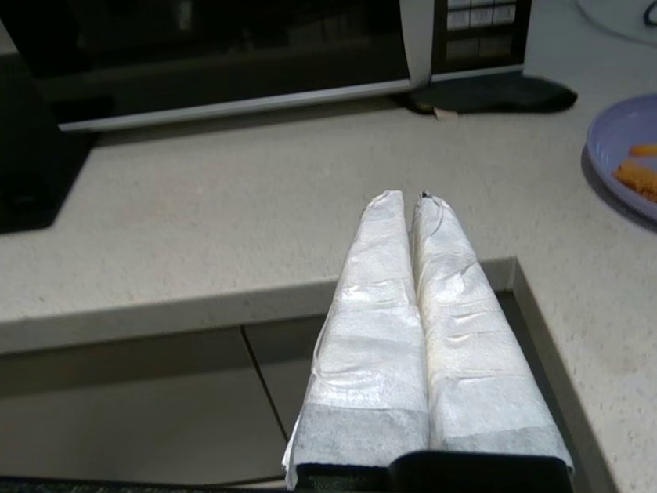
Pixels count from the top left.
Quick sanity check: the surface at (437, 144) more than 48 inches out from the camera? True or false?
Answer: False.
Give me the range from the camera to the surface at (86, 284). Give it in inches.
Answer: 16.3 inches.
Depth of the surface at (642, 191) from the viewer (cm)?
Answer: 38.0 centimetres.
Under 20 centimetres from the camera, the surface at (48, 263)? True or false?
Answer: False.
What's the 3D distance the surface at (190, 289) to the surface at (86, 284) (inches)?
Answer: 3.5 inches.
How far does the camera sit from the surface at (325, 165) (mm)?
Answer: 490 millimetres.
